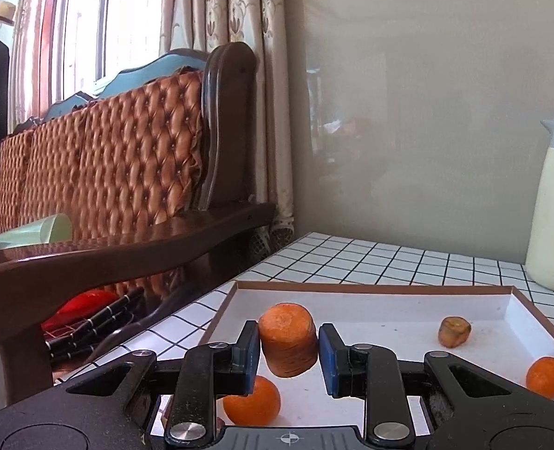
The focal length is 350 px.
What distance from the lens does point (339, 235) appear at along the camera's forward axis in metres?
0.71

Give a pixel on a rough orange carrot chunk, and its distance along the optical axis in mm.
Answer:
(289, 340), 132 mm

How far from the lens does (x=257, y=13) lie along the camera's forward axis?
635 mm

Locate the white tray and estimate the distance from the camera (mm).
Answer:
[541, 326], 259 mm

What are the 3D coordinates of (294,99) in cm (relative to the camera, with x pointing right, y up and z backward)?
(3.5, 26.5, -70.0)

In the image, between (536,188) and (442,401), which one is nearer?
(442,401)

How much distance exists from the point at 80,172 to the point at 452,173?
2.929 feet

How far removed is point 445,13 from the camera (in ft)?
1.64

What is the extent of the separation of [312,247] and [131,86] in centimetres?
59.8

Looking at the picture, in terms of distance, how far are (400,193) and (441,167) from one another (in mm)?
95

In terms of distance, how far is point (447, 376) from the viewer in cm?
7.5

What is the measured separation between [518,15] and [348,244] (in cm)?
55.6

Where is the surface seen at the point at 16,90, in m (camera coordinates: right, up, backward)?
(-1.345, 0.717, -1.320)

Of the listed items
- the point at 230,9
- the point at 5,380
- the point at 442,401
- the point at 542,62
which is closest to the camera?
the point at 442,401

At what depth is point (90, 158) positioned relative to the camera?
80.0 cm

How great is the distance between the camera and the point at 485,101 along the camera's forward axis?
50.6 cm

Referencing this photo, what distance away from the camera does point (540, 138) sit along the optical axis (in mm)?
465

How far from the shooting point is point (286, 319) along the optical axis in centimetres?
13.9

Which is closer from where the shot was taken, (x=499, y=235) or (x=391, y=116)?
(x=499, y=235)
